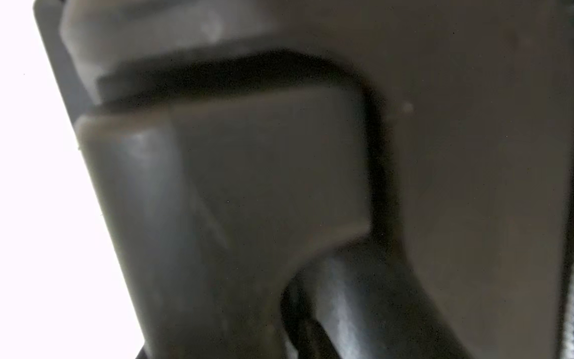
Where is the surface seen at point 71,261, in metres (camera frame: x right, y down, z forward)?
(-0.159, 0.057, 0.233)

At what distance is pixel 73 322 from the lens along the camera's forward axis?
0.248m

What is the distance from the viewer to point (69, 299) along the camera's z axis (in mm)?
241

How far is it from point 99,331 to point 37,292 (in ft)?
0.181

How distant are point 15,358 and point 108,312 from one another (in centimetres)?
7.4

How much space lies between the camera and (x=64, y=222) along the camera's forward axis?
223 mm

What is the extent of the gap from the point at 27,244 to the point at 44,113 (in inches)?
3.54

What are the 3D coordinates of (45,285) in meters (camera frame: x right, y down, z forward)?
(-0.178, 0.073, 0.232)

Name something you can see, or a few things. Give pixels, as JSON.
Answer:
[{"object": "moulded handle", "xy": [229, 212]}]

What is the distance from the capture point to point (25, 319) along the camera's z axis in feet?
0.769

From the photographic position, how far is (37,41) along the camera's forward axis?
183 millimetres

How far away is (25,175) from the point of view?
0.671 ft

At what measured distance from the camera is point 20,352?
241 millimetres

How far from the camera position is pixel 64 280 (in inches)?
9.28
